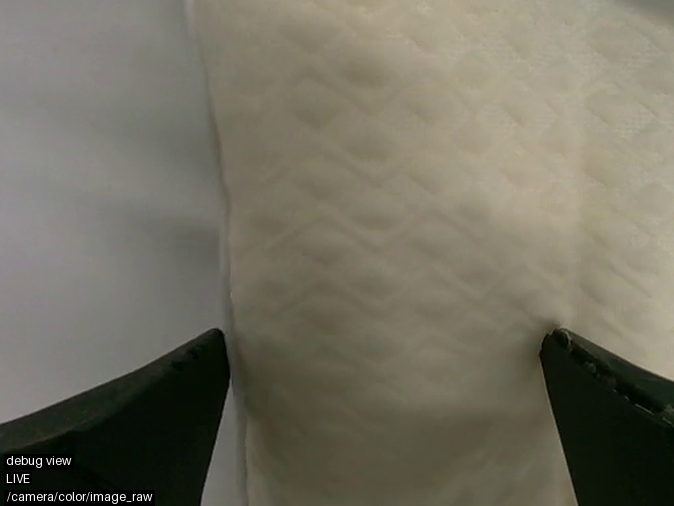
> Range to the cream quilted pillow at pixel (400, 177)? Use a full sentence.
The cream quilted pillow at pixel (400, 177) has a depth from the camera of 13.3 cm.
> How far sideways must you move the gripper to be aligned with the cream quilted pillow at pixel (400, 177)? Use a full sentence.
The lateral move that lines the hand up with the cream quilted pillow at pixel (400, 177) is 0.4 cm to the right.
